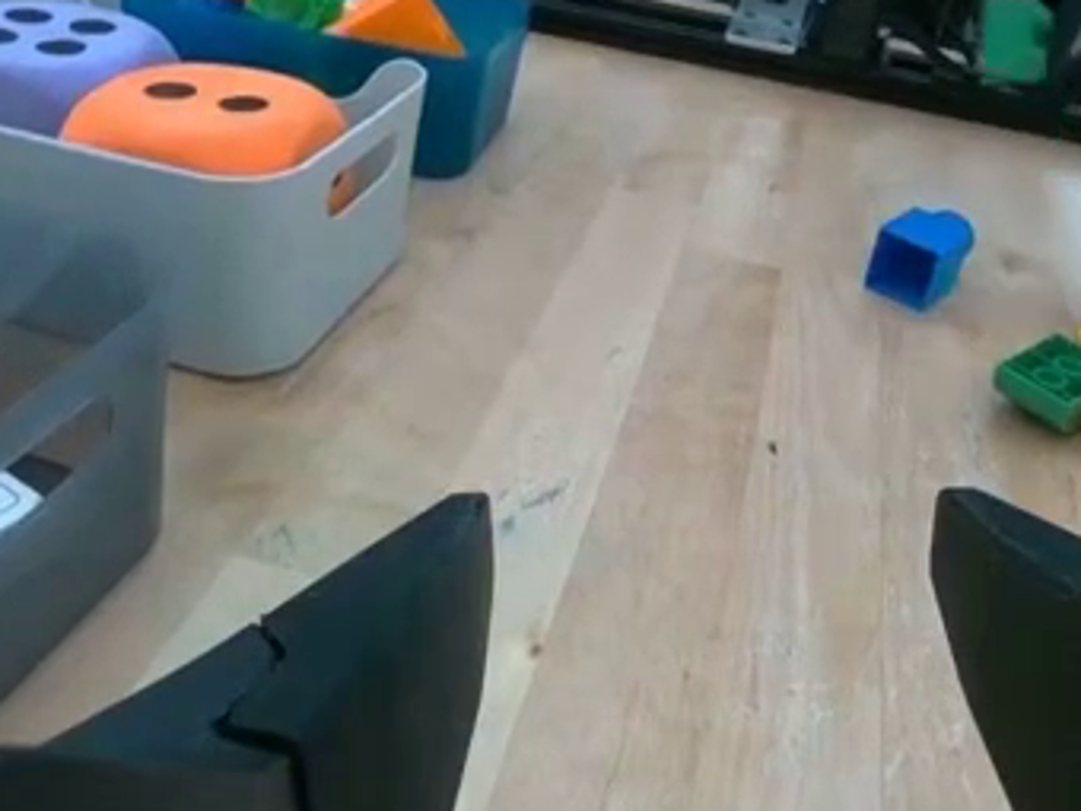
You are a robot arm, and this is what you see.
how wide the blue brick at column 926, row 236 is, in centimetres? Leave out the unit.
4.1
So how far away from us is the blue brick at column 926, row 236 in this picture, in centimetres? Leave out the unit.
47.2
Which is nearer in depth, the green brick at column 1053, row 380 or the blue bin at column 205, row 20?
green brick
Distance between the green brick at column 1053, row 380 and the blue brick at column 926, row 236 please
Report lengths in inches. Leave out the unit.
3.7
